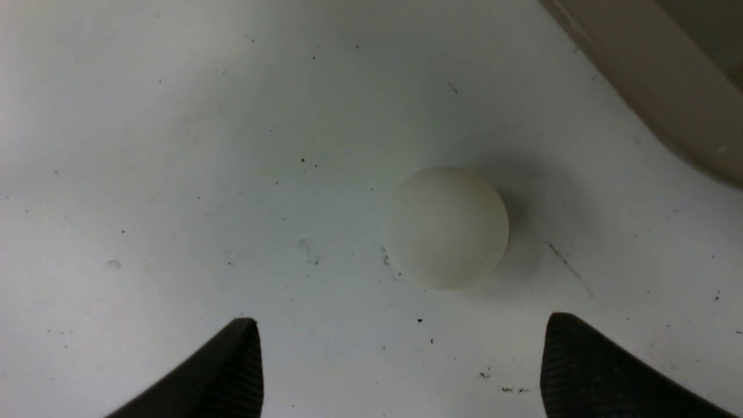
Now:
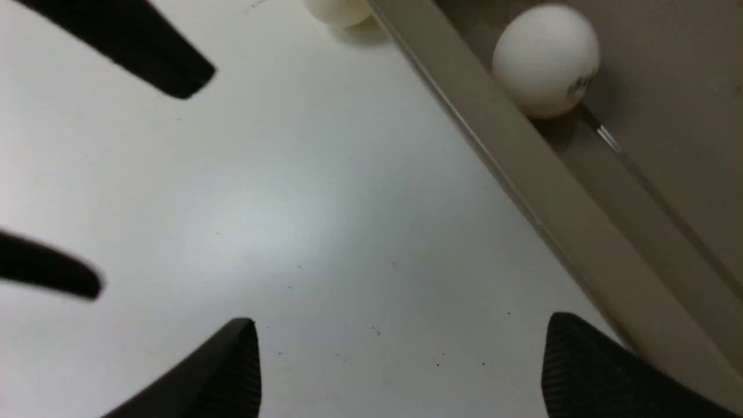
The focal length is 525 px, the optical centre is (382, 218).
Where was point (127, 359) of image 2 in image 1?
[50, 127]
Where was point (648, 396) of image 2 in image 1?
on the gripper
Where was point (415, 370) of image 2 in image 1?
[318, 76]
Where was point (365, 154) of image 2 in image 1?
out of view
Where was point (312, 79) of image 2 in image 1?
out of view
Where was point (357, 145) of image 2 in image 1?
out of view
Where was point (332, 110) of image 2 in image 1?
out of view
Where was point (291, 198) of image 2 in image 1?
out of view
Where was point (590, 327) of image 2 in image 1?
on the gripper
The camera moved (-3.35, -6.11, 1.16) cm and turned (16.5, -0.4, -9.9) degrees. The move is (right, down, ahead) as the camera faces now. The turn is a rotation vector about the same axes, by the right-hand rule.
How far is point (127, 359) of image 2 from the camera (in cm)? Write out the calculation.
Same point in image 1: (50, 127)
Lens distortion: small
With the camera's turn undone = (50, 127) rotated by (-16.5, 0.4, 9.9) degrees = (70, 225)
Parallax in y = 225 − 359 = -134 px
Pixels from centre = 225 − 218 = 7 px
Depth = (focal length × move down − pixels from centre × move ahead) ÷ parallax = (525 × (-6.11) − 7 × 1.16) ÷ (-134) = (-3207.75 − 8.12) ÷ (-134) = -3215.87 ÷ (-134) = 24.0 cm
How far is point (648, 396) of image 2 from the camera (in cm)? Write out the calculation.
Same point in image 1: it moves with the camera, so can't triangulate
Depth ≈ 8.1 cm
